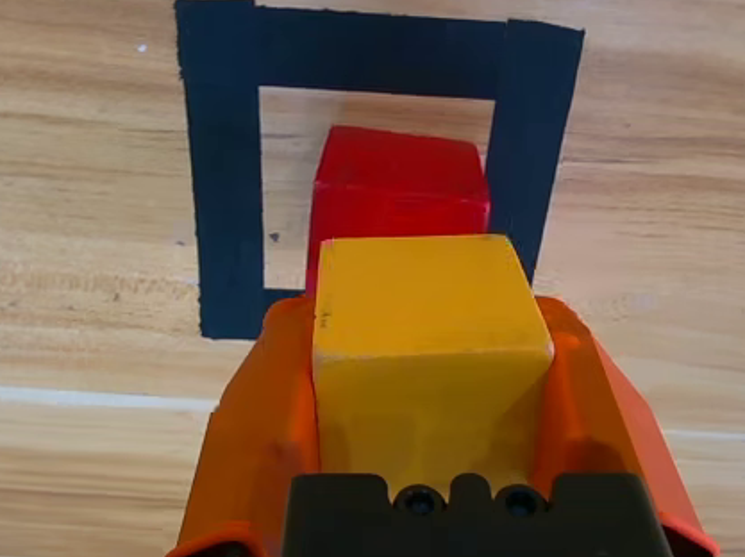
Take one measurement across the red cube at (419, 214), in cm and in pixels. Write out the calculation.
Physical size ≈ 3.8 cm
Endpoints: (312, 208), (488, 218)
Size in pixels = √((488 − 312)² + (218 − 208)²) = 176 px
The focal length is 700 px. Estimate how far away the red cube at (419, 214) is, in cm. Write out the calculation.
Distance = focal length × physical size ÷ size in pixels = 700 × 3.8 ÷ 176 = 15.1 cm
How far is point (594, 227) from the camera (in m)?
0.204
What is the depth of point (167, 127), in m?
0.190
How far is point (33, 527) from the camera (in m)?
0.275
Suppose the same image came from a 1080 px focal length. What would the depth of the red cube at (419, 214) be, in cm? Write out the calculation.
Distance = focal length × physical size ÷ size in pixels = 1080 × 3.8 ÷ 176 = 23.3 cm
